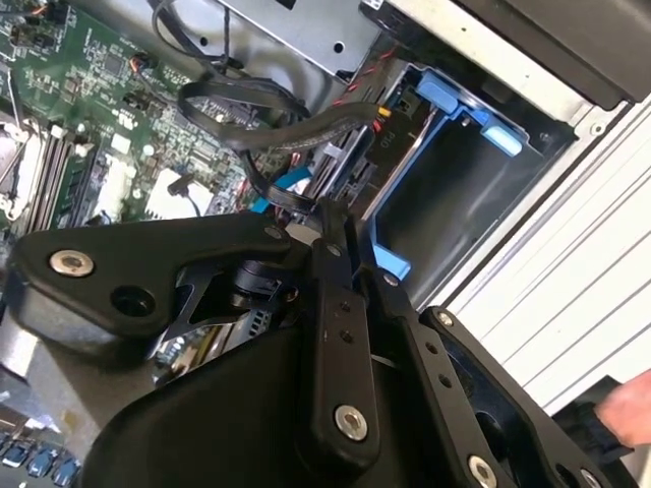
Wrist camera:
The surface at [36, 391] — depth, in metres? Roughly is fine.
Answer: ~0.07 m
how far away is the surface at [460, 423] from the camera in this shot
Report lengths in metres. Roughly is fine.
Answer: ~0.07 m
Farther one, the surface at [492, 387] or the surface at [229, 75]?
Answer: The surface at [229, 75]
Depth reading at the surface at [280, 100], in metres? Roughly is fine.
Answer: ~0.29 m
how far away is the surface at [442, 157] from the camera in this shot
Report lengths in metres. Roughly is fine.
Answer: ~0.28 m
